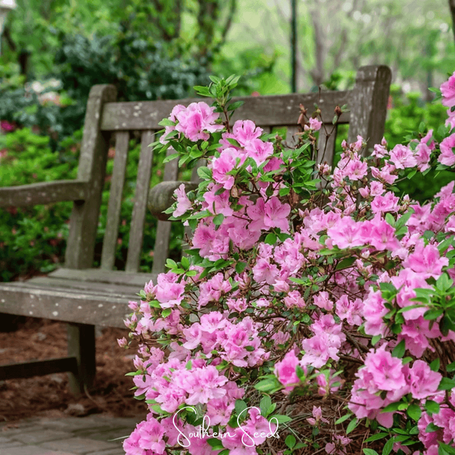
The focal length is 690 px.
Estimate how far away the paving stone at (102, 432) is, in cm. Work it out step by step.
Opposite edges: (70, 431), (133, 429)
True size ≈ 25.5 cm
Size in pixels = √((133 - 70)² + (431 - 429)²) = 63 px
Distance from the camera = focal length × true size / size in pixels = 690 × 25.5 / 63 = 279.3 cm
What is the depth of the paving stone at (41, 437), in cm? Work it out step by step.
Opposite edges: (11, 436), (70, 438)
True size ≈ 23.1 cm
Size in pixels = √((70 - 11)² + (438 - 436)²) = 59 px
Distance from the camera = focal length × true size / size in pixels = 690 × 23.1 / 59 = 270.2 cm
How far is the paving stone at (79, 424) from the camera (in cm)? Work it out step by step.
Opposite edges: (40, 424), (120, 419)
True size ≈ 34.3 cm
Size in pixels = √((120 - 40)² + (424 - 419)²) = 80 px
Distance from the camera = focal length × true size / size in pixels = 690 × 34.3 / 80 = 295.8 cm
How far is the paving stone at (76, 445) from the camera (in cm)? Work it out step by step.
Opposite edges: (41, 443), (122, 448)
True size ≈ 30.0 cm
Size in pixels = √((122 - 41)² + (448 - 443)²) = 81 px
Distance from the camera = focal length × true size / size in pixels = 690 × 30.0 / 81 = 255.6 cm
